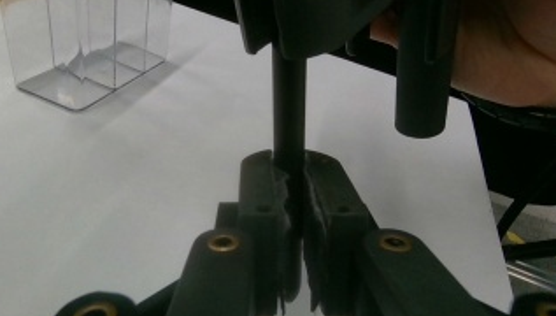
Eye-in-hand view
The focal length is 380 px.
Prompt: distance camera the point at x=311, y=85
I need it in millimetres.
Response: Roughly 402 mm.

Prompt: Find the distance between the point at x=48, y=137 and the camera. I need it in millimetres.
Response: Roughly 237 mm.

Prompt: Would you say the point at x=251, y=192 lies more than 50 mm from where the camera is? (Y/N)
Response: Y.

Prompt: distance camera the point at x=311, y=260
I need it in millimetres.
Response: Roughly 89 mm.

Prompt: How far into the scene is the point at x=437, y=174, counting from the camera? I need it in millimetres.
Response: Roughly 331 mm.

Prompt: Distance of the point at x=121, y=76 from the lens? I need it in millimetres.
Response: Roughly 299 mm.

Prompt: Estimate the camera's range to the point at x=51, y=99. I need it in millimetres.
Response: Roughly 264 mm.

